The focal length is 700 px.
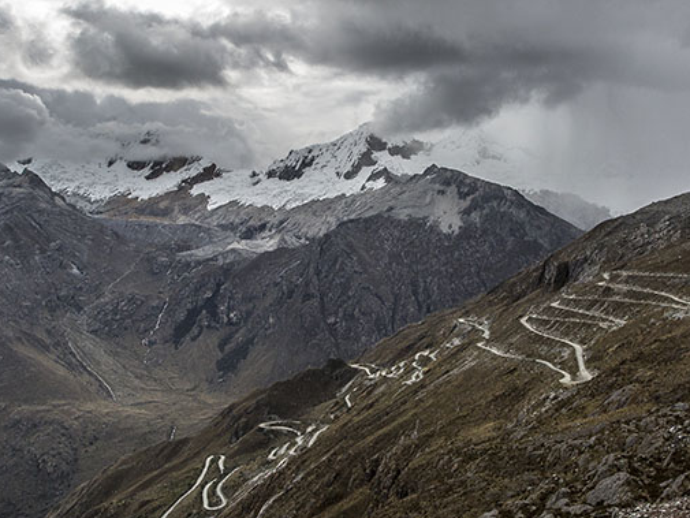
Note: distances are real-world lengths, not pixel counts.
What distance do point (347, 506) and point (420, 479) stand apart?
14772mm

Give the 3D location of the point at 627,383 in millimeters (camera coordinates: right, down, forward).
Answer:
(25321, 11228, 59767)

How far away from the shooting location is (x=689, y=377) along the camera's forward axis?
5159cm

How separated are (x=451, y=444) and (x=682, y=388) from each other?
84.3 feet

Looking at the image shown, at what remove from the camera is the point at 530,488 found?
149ft

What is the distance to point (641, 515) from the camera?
33.1m

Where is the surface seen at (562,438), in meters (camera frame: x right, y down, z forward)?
(16.65, 13.74, 50.90)

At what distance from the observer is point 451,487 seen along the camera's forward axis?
180ft

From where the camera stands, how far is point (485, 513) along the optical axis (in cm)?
4430

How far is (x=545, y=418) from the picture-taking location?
2423 inches

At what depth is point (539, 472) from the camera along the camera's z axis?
4748 centimetres

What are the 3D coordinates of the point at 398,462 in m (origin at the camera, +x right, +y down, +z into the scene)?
(6.16, 23.01, 75.68)

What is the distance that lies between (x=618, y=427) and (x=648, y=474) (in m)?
9.27

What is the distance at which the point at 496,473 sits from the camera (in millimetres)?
51727

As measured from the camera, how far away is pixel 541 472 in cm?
4723
